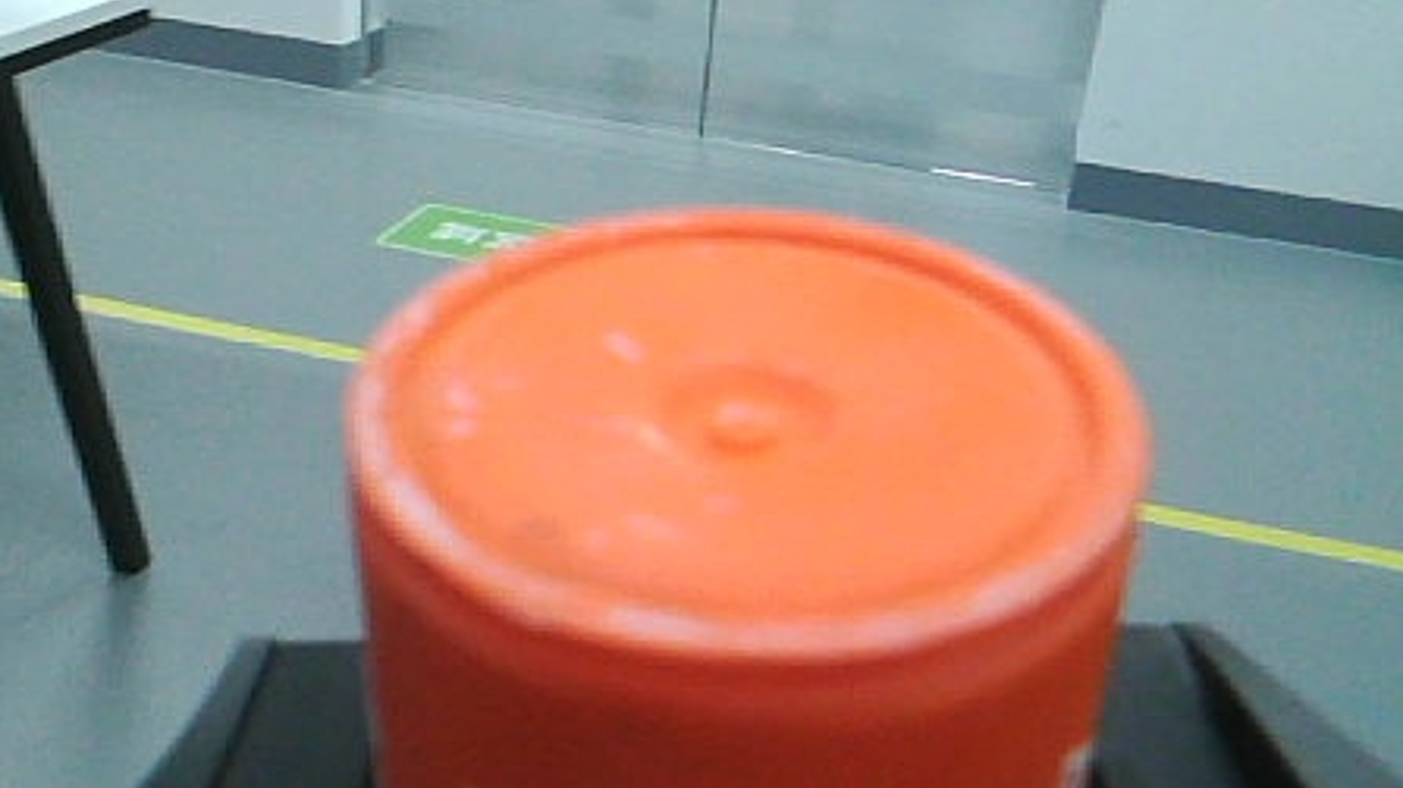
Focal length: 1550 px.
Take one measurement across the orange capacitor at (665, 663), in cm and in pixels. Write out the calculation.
Physical size ≈ 3.9 cm
Edge pixels: (371, 663), (1109, 663)
Size in pixels = 1109 − 371 = 738 px
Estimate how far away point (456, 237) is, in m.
2.96
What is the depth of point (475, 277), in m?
0.10
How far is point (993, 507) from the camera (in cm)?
7.9
